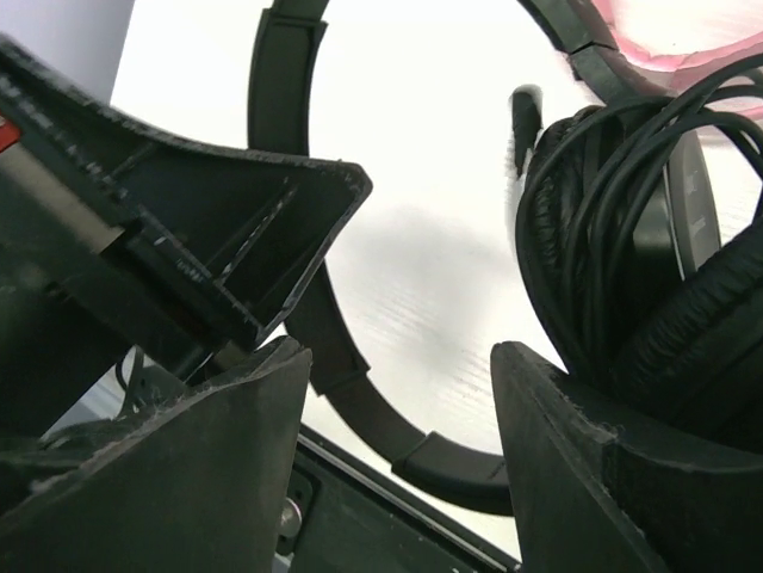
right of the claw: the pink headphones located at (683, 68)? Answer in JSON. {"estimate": true}
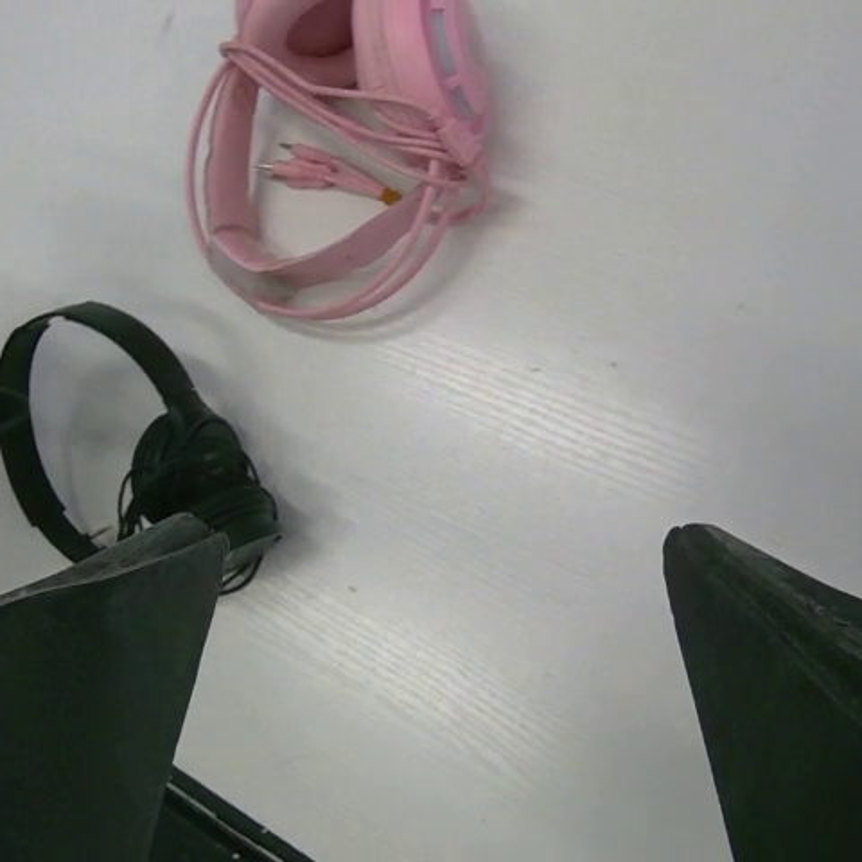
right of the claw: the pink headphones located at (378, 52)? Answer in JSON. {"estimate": false}
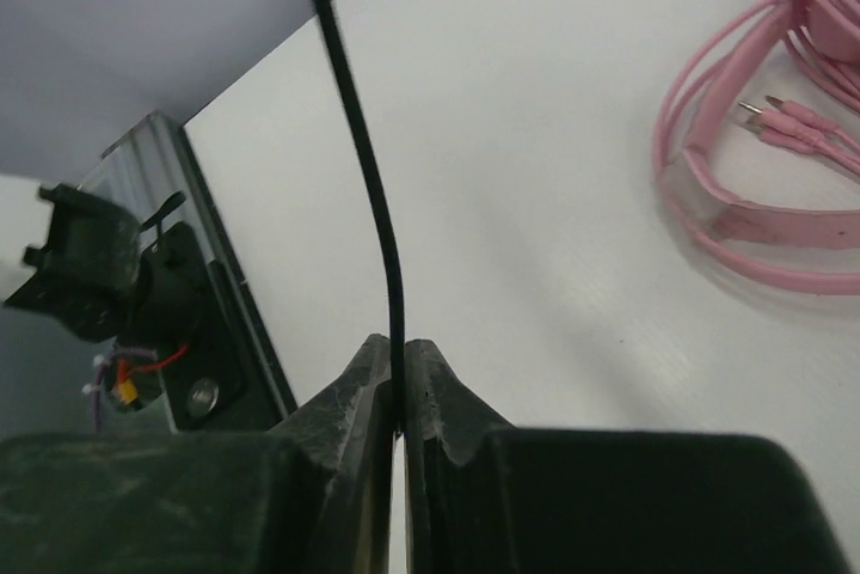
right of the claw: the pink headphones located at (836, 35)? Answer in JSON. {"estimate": true}
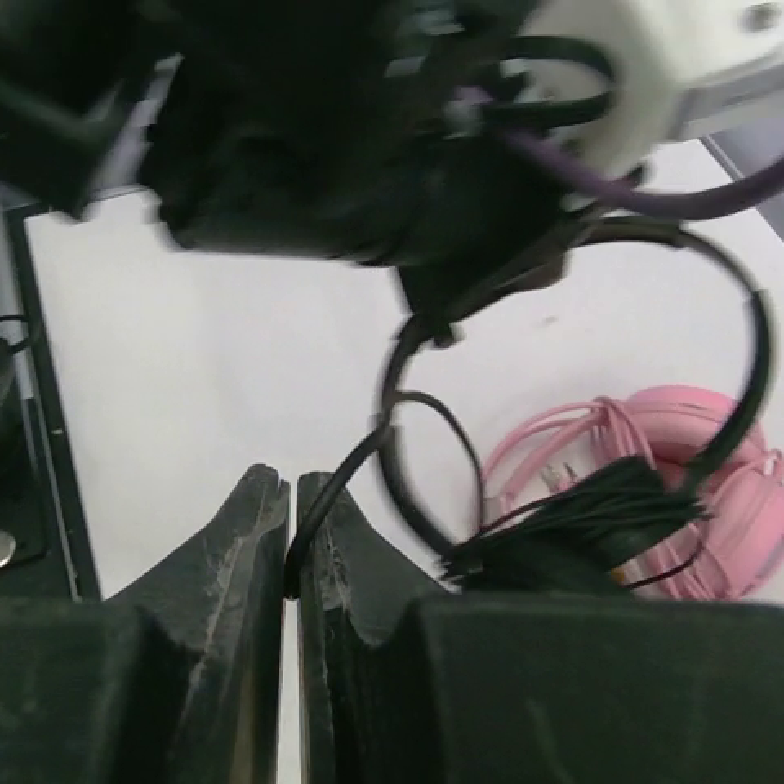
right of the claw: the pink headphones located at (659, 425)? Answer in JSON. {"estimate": true}
